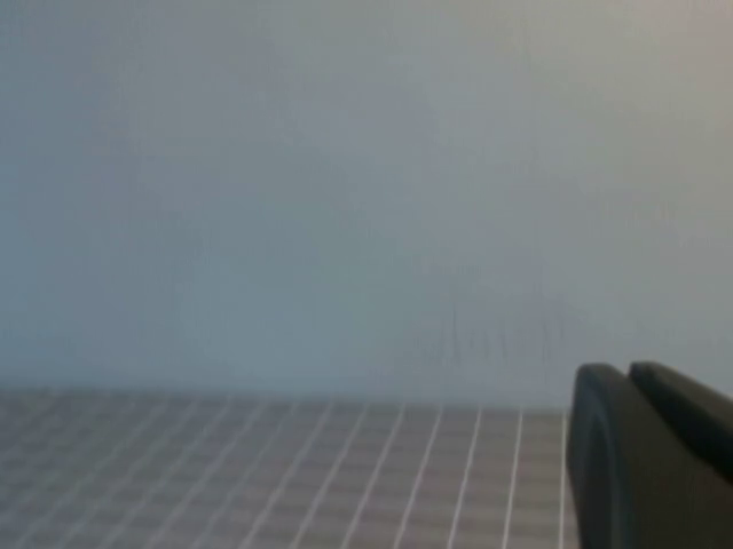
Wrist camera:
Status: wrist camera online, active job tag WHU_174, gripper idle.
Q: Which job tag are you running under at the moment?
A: WHU_174
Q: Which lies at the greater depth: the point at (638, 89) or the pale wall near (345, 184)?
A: pale wall near (345, 184)
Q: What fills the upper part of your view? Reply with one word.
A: Wall
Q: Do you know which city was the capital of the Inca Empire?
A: Cusco
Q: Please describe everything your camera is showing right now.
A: A plain, pale blue-grey wall takes up most of the view, looking slightly warmer toward the top right. Below it is a grey-brown surface crossed by light lines, and a dark, blurry shape that is probably part of my gripper sticks in at the lower right. I don't see any separate objects resting on the surface.
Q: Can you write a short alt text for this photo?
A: A blurry view of a pale, bluish wall above a grey-brown surface with light lines, with a dark shape at the lower right.
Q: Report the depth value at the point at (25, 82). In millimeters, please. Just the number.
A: 878
